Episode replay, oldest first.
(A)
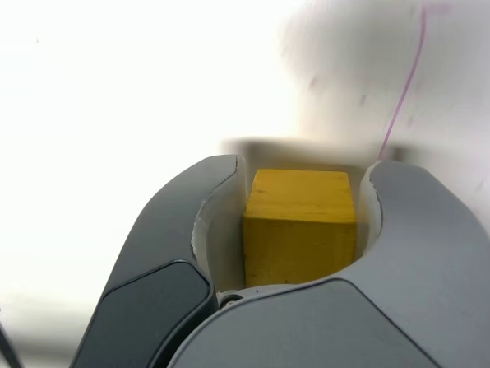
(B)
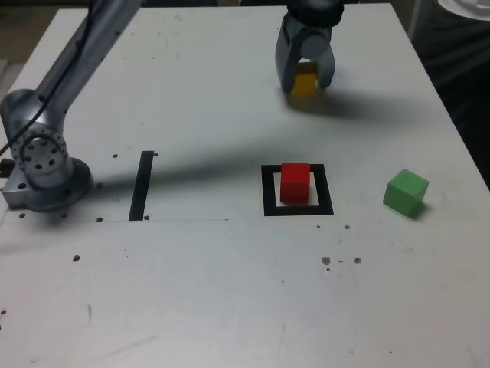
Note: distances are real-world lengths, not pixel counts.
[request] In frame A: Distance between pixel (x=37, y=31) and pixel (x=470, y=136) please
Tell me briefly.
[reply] I'd say 202 millimeters.
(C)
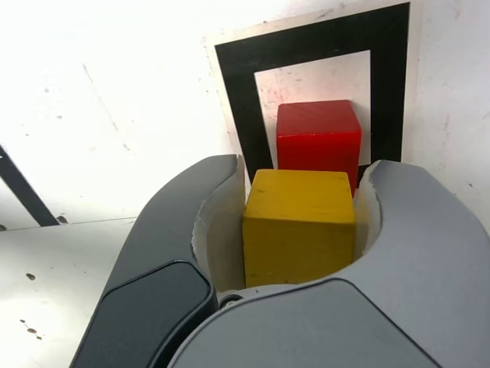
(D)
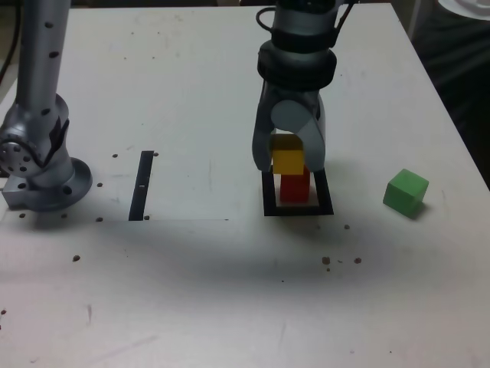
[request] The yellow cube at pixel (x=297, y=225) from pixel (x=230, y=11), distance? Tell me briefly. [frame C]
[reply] Roughly 116 millimeters in a straight line.
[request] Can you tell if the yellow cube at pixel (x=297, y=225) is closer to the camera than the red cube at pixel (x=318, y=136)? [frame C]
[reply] Yes.
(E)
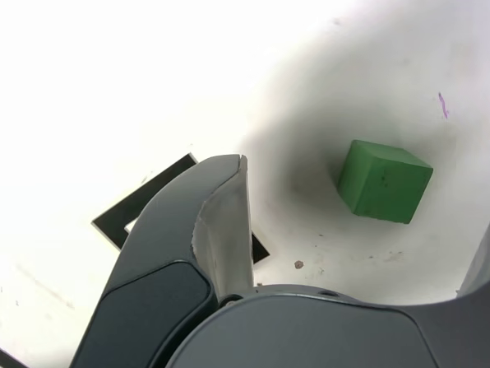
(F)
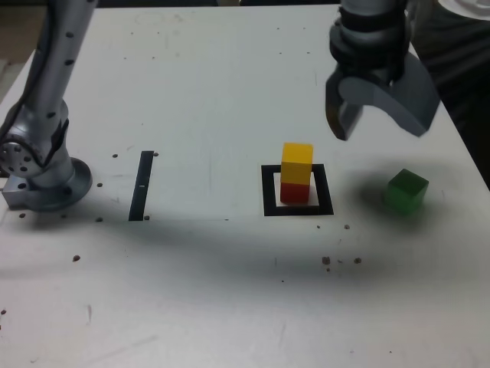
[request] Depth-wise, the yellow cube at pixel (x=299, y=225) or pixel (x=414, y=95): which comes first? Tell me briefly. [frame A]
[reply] The yellow cube at pixel (x=299, y=225) is in front.
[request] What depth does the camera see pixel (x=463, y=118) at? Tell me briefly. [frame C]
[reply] 181 millimeters or so.
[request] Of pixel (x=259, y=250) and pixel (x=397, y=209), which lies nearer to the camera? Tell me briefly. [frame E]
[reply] Pretty sure it's pixel (x=397, y=209).
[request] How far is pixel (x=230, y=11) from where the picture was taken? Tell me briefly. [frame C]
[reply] Roughly 162 millimeters.
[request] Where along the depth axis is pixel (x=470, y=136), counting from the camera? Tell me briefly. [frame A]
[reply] 138 millimeters from the camera.
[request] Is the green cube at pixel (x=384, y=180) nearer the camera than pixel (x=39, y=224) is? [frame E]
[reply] Yes.
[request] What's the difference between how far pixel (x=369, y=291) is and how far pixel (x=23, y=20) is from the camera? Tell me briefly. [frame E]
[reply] 90 millimeters.
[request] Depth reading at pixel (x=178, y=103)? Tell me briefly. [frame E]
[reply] Around 214 millimeters.
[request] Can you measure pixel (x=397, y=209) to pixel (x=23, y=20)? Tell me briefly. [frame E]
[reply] About 257 millimeters apart.
